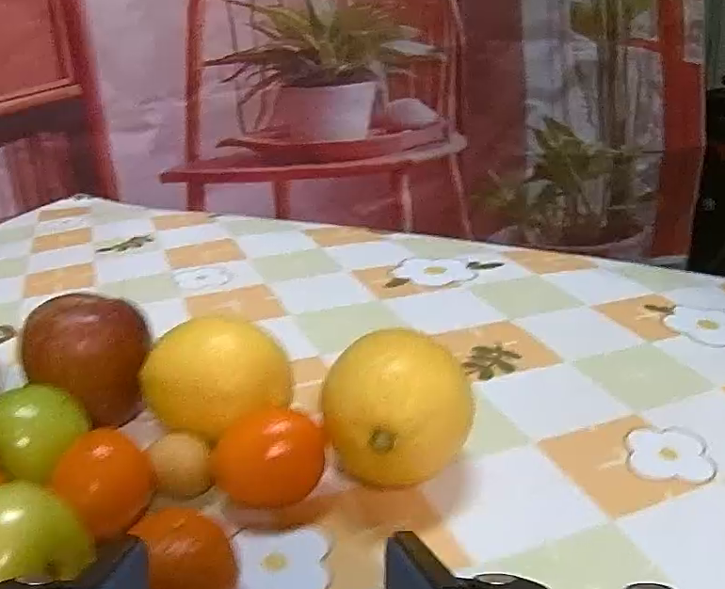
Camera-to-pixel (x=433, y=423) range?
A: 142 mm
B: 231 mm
B: 231 mm
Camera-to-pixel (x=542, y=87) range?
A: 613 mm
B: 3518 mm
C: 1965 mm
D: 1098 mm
D: 1098 mm
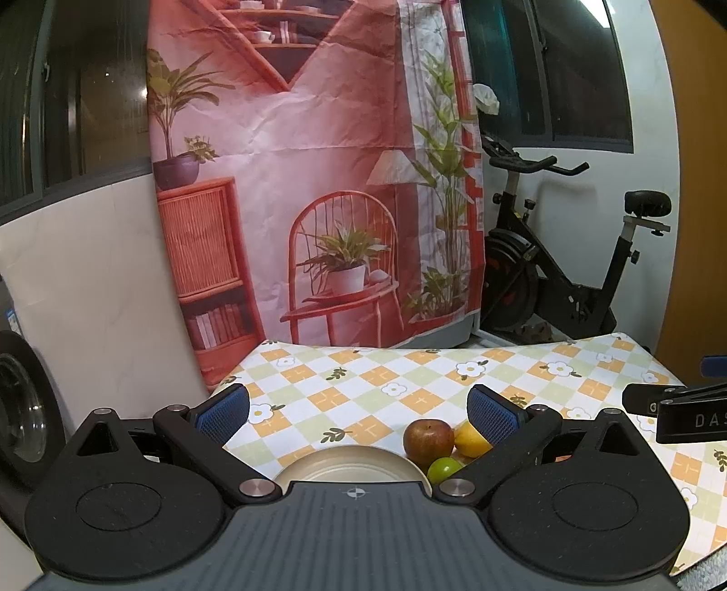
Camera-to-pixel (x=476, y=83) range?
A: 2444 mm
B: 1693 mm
B: 1693 mm
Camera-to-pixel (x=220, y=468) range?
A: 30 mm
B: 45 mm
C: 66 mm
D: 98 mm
C: 66 mm
